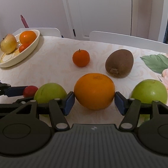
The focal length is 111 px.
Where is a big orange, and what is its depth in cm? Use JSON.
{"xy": [94, 91], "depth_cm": 11.8}
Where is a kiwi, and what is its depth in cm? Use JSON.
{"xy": [119, 63], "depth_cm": 18.2}
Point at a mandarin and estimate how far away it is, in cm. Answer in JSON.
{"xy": [81, 57], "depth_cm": 21.7}
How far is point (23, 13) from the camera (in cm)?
75.6
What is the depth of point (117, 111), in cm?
15.4
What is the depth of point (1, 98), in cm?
18.5
